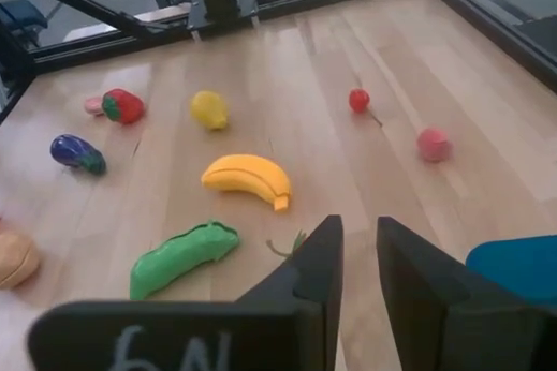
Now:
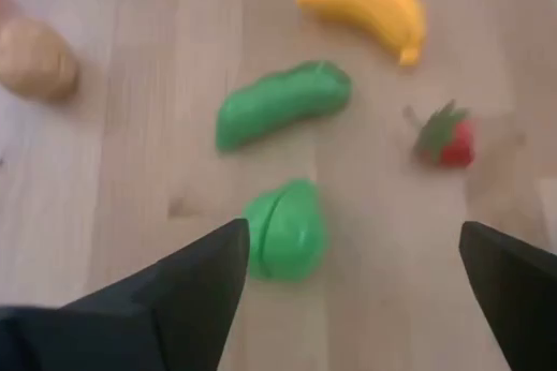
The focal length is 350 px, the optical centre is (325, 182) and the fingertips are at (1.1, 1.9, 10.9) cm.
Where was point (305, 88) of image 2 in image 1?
[199, 242]
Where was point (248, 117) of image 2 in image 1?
[151, 272]
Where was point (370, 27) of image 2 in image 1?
[251, 191]
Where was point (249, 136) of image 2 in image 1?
[156, 288]
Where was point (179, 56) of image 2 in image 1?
[119, 238]
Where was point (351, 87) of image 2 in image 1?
[238, 235]
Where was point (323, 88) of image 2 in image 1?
[214, 240]
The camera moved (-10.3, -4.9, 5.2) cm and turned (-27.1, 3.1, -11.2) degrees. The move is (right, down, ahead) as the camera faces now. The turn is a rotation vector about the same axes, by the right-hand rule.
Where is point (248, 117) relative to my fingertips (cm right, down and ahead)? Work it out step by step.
In image 1: (151, 272)
Lens distortion: small
Without the rotation = (151, 272) rotated by (27.1, -3.1, 11.2) degrees = (125, 65)
Parallax in x = 125 - 248 = -123 px
Pixels from centre = 125 - 325 = -200 px
Depth = (focal length * move right - pixels from centre * move ahead) / parallax = (350 * (-10.3) - (-200) * 5.2) / (-123) = (-3605 - (-1040)) / (-123) = -2565 / (-123) = 20.9 cm
Right of the camera = (x - centre x) * depth / focal length = (248 - 325) * 20.9 / 350 = -4.6 cm
Down from the camera = (y - centre y) * depth / focal length = (117 - 182) * 20.9 / 350 = -3.9 cm
From the fingertips = (right, down, depth) - fingertips = (-4.6, -3.9, 20.9) - (1.1, 1.9, 10.9) = (-5.7, -5.8, 10.0) cm
If I closed now, would that point be between the fingertips? no
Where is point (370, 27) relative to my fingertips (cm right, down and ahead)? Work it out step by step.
In image 1: (251, 191)
Lens distortion: small
Without the rotation = (251, 191) rotated by (27.1, -3.1, 11.2) degrees = (238, -6)
Parallax in x = 238 - 370 = -132 px
Pixels from centre = 238 - 325 = -87 px
Depth = (focal length * move right - pixels from centre * move ahead) / parallax = (350 * (-10.3) - (-87) * 5.2) / (-132) = (-3605 - (-452.4)) / (-132) = -3152.6 / (-132) = 23.9 cm
Right of the camera = (x - centre x) * depth / focal length = (370 - 325) * 23.9 / 350 = 3.1 cm
Down from the camera = (y - centre y) * depth / focal length = (27 - 182) * 23.9 / 350 = -10.6 cm
From the fingertips = (right, down, depth) - fingertips = (3.1, -10.6, 23.9) - (1.1, 1.9, 10.9) = (2.0, -12.5, 13.0) cm
If I closed now, would that point be between the fingertips? no
